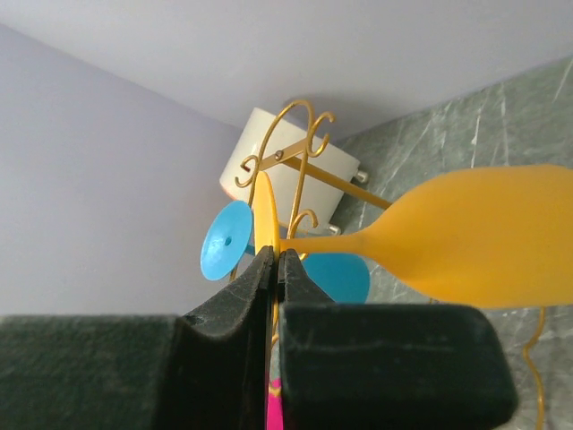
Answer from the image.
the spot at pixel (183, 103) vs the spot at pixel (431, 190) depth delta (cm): 66.5
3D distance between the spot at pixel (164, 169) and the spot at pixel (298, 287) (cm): 78.6
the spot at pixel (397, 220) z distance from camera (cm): 17.7
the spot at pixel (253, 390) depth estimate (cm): 6.4
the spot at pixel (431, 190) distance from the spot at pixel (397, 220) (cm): 2.5
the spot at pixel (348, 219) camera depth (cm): 73.2
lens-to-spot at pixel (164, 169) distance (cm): 81.5
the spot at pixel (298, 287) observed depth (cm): 9.9
